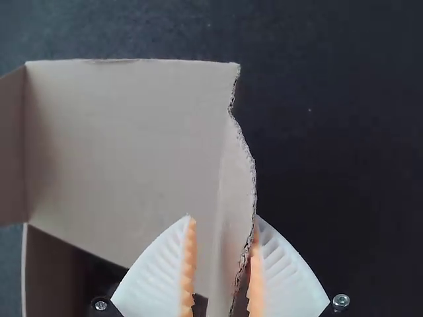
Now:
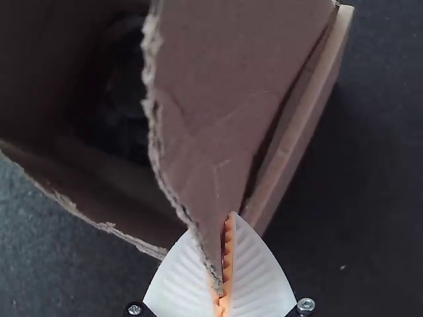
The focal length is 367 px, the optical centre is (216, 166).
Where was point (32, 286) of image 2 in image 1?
out of view
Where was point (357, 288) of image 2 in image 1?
out of view
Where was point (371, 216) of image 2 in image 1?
out of view
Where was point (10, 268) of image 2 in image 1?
out of view
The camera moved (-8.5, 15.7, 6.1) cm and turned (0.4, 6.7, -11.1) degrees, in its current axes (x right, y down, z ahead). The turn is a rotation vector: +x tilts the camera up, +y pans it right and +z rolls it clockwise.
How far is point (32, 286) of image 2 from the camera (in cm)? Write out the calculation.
In image 1: out of view, so can't triangulate
Depth ~ 23.8 cm
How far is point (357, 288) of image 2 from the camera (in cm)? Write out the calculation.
In image 1: out of view, so can't triangulate
Depth ~ 19.2 cm
